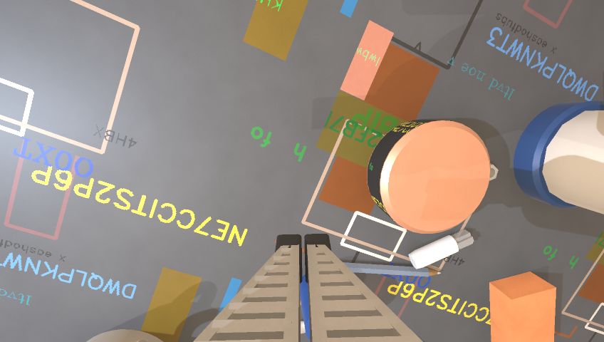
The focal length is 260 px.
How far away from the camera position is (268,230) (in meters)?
0.216

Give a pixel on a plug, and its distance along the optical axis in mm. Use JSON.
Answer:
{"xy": [440, 249], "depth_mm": 225}

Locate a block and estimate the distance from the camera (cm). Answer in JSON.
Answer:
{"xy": [522, 309], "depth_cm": 23.4}

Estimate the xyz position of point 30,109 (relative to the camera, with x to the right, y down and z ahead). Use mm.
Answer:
(-185, -42, 177)

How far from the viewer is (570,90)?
0.718ft

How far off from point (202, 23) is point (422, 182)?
0.615 feet

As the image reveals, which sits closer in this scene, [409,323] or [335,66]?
[335,66]

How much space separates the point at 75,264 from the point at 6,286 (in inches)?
2.10

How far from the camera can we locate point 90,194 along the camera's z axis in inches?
7.62

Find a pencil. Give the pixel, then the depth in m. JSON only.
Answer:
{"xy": [390, 269], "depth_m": 0.228}

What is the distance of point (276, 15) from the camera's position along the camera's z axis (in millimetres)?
181

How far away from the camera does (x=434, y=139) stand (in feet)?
0.582

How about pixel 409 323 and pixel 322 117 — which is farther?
pixel 409 323

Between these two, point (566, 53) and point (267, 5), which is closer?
point (267, 5)

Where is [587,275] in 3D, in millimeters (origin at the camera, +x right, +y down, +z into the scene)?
(292, 107, 266)

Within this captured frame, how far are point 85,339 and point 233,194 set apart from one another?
0.178m

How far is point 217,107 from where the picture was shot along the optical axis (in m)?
0.190

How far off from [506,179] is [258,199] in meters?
0.218

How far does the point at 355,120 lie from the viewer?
0.204 m

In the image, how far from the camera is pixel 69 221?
196 mm

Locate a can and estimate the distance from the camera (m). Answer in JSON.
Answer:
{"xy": [429, 174], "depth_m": 0.183}
